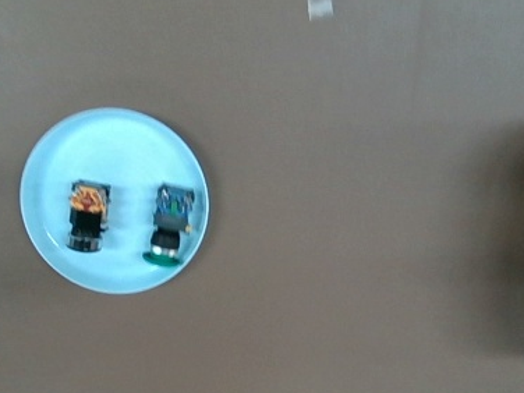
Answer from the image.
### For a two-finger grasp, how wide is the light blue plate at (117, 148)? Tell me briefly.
The real-world width of the light blue plate at (117, 148) is close to 184 millimetres.

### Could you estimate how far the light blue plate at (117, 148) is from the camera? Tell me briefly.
The estimated depth of the light blue plate at (117, 148) from the camera is 527 millimetres.

